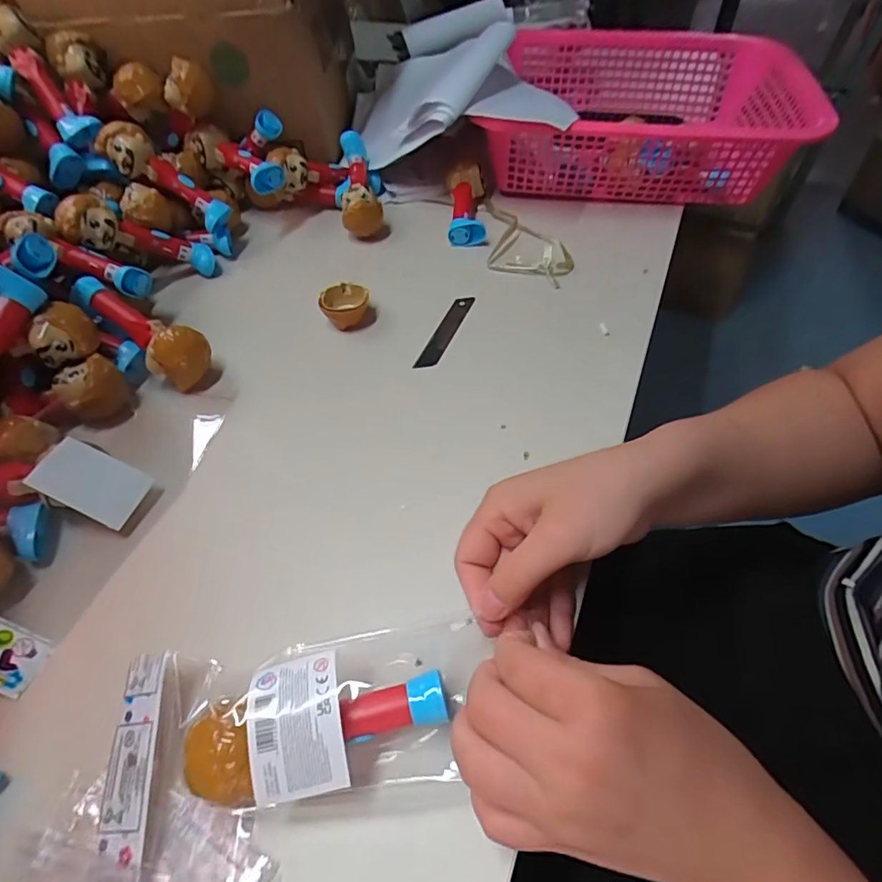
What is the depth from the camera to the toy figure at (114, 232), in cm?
47.9
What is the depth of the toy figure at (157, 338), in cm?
42.3
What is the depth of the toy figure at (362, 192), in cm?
55.0
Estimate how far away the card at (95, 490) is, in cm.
33.5
